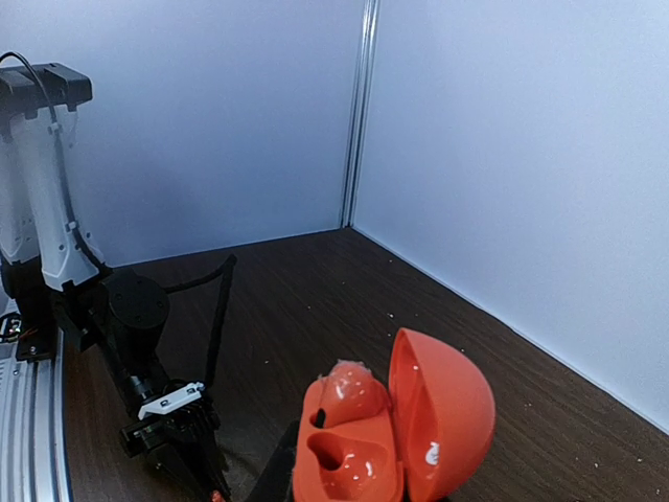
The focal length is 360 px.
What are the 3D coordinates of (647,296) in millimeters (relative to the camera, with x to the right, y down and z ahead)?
(475, 74, 399)

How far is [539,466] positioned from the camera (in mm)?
328

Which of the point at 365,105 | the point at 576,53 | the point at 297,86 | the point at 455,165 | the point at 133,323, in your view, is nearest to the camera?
the point at 133,323

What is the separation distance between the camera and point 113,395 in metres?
0.358

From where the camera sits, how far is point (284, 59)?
0.717m

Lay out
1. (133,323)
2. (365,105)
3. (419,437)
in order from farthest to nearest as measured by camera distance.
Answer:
1. (365,105)
2. (133,323)
3. (419,437)

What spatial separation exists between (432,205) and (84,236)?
65.1cm

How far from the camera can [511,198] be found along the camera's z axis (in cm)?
58.8

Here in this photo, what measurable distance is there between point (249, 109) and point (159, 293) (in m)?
0.559

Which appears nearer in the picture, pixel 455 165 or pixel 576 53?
pixel 576 53

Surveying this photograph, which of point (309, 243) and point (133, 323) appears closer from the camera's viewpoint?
point (133, 323)

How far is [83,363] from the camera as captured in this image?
0.391 m

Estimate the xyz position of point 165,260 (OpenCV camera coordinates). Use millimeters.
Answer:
(-364, 26, 684)

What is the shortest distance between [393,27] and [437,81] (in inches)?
8.13

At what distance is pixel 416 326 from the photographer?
580mm

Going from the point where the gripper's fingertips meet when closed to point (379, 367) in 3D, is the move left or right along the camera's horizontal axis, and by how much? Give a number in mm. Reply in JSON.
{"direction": "right", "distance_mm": 56}

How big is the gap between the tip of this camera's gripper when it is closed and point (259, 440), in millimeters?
317

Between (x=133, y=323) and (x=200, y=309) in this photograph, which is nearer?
(x=133, y=323)

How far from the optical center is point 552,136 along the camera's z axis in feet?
1.639

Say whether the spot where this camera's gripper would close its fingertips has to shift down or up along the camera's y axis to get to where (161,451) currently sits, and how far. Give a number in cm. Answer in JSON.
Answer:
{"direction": "down", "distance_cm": 12.3}

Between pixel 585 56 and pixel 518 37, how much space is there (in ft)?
0.439

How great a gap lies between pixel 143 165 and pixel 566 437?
874mm

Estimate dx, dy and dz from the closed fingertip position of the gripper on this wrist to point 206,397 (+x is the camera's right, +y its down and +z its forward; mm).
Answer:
(-105, 61, 154)

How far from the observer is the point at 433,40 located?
25.79 inches

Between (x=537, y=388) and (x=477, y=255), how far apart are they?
0.296 m

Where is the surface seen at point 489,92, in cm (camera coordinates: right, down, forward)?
(28.2, -29.3, 58.1)

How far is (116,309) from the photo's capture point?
25.5 centimetres
